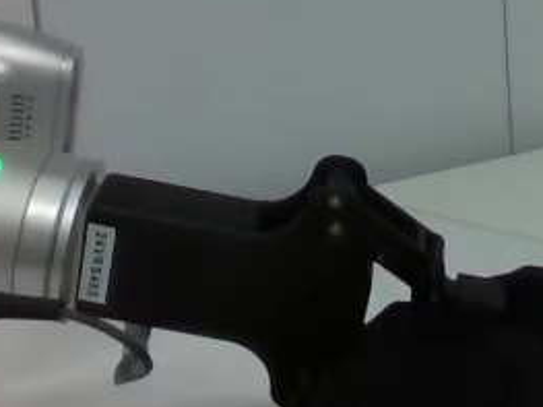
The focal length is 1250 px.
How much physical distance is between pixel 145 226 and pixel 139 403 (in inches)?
5.81

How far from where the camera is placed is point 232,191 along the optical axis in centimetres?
96.4

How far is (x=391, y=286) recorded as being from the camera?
0.696m

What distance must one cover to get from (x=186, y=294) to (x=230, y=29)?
51.6 cm

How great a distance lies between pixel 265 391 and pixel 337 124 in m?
0.457

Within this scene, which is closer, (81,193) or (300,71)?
(81,193)

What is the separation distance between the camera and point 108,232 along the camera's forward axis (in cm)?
44.2

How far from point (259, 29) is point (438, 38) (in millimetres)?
164

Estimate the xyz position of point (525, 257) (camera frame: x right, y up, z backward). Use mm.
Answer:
(150, -33, -735)

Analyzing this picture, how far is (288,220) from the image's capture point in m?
0.453

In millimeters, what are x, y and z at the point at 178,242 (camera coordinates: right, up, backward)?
(-32, -13, -443)

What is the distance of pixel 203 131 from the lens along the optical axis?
94.4cm

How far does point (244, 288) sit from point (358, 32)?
56.9cm

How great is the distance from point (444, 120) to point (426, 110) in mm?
22

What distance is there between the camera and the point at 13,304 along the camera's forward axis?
17.51 inches

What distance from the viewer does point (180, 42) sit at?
92.2cm

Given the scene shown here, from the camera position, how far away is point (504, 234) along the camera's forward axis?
0.797 meters

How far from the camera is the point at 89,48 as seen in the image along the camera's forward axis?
2.927 ft

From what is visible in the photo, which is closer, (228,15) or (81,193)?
(81,193)

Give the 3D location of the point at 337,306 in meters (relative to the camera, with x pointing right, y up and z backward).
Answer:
(0.024, -0.037, -0.451)
